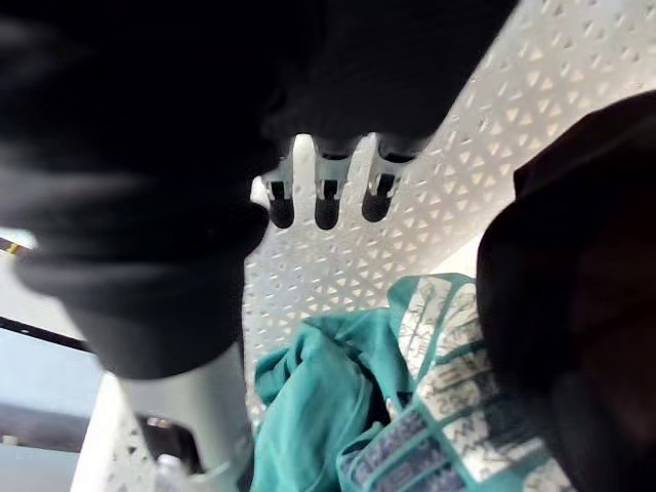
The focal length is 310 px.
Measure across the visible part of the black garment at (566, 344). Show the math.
True size ≈ 12.8 cm
Edge pixels: (566, 132), (566, 472)
Size in pixels = 472 - 132 = 340 px
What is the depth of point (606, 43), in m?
0.152
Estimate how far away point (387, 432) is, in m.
0.148
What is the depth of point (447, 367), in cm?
14.1
